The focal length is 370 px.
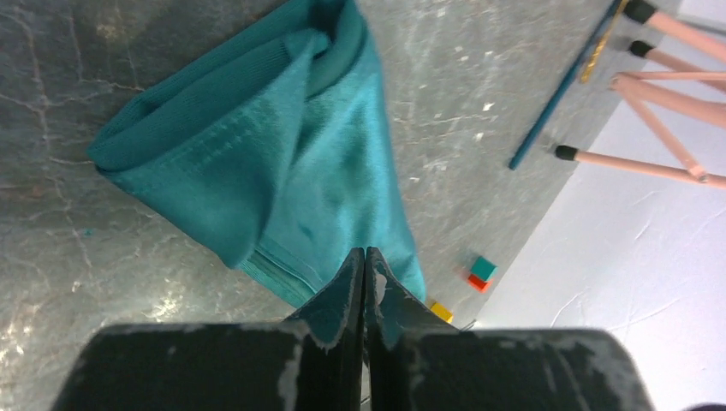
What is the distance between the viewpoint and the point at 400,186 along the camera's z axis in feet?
0.726

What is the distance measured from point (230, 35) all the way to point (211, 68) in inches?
0.52

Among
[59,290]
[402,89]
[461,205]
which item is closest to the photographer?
[59,290]

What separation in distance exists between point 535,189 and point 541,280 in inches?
13.24

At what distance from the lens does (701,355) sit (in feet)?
2.143

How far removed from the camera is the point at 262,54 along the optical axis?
9.3 centimetres

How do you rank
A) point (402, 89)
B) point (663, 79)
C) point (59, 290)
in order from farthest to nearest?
point (663, 79) > point (402, 89) > point (59, 290)

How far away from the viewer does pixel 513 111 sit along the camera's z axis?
297 mm

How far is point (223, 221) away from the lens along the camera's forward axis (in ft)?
0.353

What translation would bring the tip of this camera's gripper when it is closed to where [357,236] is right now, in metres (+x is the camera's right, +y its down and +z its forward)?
(-0.003, -0.005, 0.017)

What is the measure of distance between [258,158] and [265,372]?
78mm

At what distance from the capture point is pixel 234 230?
11.1cm

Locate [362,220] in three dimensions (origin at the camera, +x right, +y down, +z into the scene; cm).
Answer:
(-0.3, 0.6, 16.2)

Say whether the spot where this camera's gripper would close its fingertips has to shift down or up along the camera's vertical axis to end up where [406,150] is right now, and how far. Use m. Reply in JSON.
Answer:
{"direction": "up", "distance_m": 0.050}

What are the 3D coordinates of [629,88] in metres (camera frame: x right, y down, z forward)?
(0.309, -0.140, 0.435)

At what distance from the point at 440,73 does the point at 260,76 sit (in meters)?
0.119

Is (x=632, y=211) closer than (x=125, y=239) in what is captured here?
No

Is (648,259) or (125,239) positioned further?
(648,259)

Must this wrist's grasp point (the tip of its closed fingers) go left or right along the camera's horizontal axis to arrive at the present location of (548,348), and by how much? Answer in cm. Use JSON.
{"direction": "right", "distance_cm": 1.8}

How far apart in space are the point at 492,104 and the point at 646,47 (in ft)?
1.282

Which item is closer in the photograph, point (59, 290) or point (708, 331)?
point (59, 290)

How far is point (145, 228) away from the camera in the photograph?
112 millimetres

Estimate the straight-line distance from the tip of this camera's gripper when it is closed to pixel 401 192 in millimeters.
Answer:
85

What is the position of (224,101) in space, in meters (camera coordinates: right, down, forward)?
(-0.036, -0.026, 0.091)

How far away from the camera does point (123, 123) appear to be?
88 mm

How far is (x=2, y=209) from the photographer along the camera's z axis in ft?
0.274

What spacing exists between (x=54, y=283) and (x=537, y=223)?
2.617 ft
